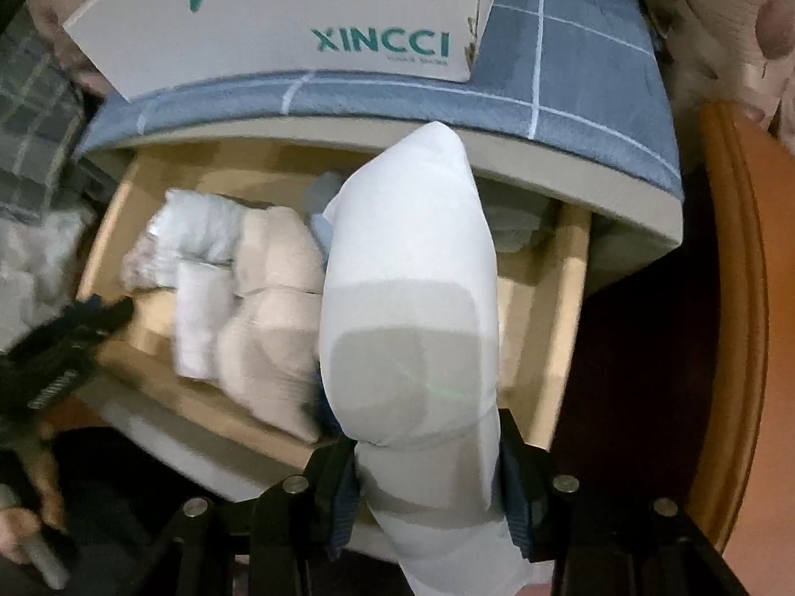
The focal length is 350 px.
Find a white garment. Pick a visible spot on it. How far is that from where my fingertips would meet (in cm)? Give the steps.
Where the fingertips would meet: pixel (433, 425), depth ≈ 12.9 cm
White garment: pixel (408, 329), depth ≈ 9.3 cm
Ahead = object depth − fingertip depth = 9.3 − 12.9 = -3.6 cm
Right of the fingertips ≈ -0.7 cm
Down from the fingertips ≈ -3.6 cm
Distance = √(ahead² + right² + down²) = √((-3.6)² + (-0.7)² + (-3.6)²) = 5.1 cm
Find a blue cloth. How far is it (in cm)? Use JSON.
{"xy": [565, 71], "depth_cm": 16.8}
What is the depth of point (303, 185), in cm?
26.7
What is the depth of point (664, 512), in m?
0.06
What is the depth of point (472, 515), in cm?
9.5
